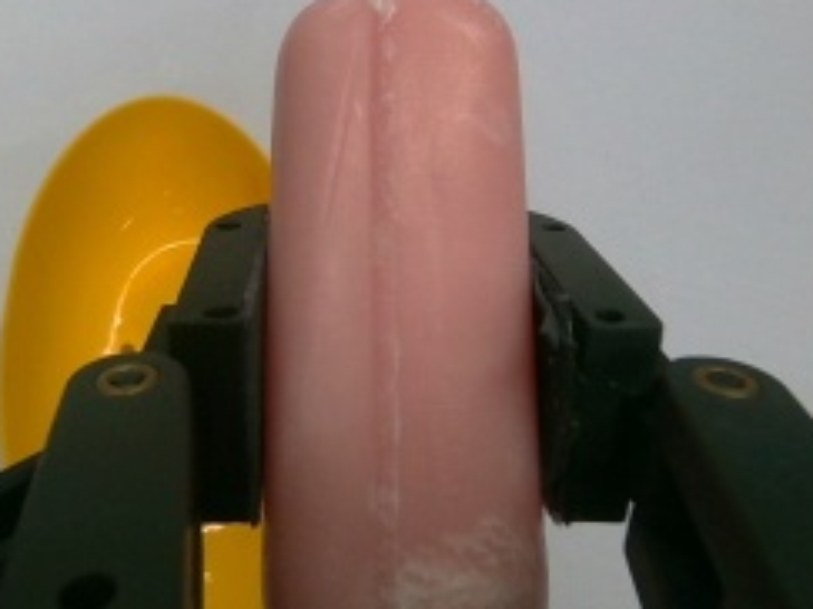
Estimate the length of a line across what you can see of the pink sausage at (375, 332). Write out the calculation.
Physical span ≈ 3.0 cm
Endpoints: (269, 332), (530, 332)
Span in the image = 530 - 269 = 261 px
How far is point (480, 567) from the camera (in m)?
0.08
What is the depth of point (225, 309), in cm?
8.1
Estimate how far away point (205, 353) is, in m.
0.08
